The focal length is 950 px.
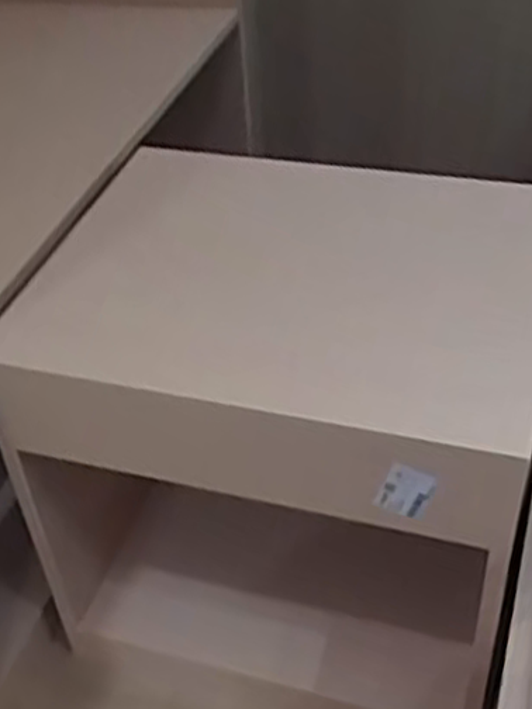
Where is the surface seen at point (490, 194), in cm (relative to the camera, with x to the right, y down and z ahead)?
(25.5, -18.1, 111.2)

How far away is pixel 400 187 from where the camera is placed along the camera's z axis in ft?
3.709

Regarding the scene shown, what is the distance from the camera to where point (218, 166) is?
1.173 m

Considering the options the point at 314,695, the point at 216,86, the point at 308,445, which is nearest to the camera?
the point at 308,445

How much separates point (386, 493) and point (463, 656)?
0.363m

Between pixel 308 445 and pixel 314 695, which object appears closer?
pixel 308 445

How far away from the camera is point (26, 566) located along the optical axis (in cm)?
123.4

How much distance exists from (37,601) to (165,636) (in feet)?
0.668

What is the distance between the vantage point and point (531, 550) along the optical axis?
1066 mm

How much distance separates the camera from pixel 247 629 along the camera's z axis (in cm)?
113.8

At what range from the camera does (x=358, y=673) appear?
3.585 ft

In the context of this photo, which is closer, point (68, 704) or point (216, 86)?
point (68, 704)

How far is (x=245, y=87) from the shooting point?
175.3cm

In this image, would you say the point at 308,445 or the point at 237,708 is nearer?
the point at 308,445

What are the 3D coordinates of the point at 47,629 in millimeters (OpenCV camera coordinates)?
(-285, 358, 1208)

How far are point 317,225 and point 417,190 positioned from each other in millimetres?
135

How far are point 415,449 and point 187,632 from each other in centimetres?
48.5

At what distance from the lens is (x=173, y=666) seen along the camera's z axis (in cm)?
117.2

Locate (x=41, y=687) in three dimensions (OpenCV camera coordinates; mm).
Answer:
(-283, 419, 1166)

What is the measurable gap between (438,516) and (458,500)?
31 millimetres

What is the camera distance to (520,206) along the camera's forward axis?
1123mm

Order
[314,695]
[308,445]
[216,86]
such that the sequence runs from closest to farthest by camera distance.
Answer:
1. [308,445]
2. [314,695]
3. [216,86]

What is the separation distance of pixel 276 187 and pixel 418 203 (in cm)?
17.1
